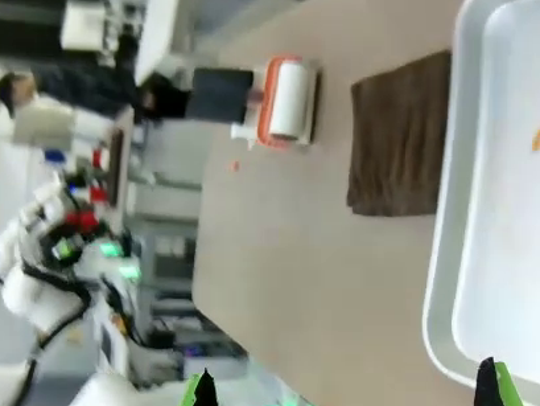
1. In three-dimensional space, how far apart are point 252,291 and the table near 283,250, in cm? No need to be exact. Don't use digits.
Twelve centimetres
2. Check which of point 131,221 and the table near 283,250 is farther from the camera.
Point 131,221
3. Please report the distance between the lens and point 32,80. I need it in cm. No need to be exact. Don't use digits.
Two hundred thirty-four centimetres
